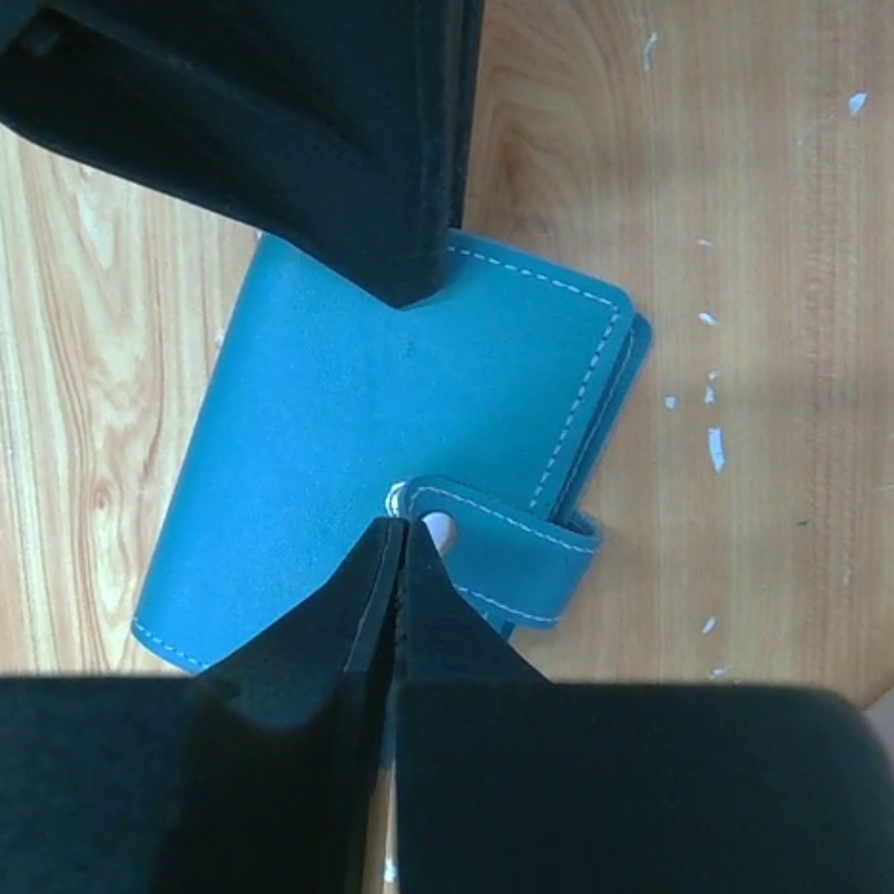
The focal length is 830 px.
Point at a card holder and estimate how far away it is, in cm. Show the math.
Position in the image: (430, 407)
Edges: (200, 410), (598, 540)
Span in pixels = √((598 − 200)² + (540 − 410)²) = 419 px
Physical span ≈ 8.2 cm
Distance from the camera = focal length × physical span / span in pixels = 830 × 8.2 / 419 = 16.2 cm
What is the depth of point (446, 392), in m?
0.156
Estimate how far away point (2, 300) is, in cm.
18.5
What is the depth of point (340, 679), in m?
0.078
